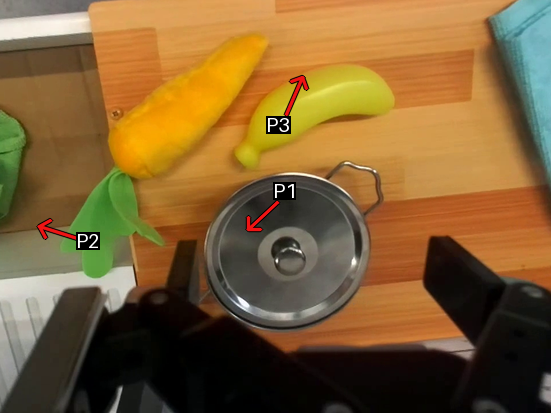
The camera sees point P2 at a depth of 14.0 inches.
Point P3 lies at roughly 9.7 inches from the camera.
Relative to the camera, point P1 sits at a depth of 10.2 inches.
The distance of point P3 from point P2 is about 10.4 inches.
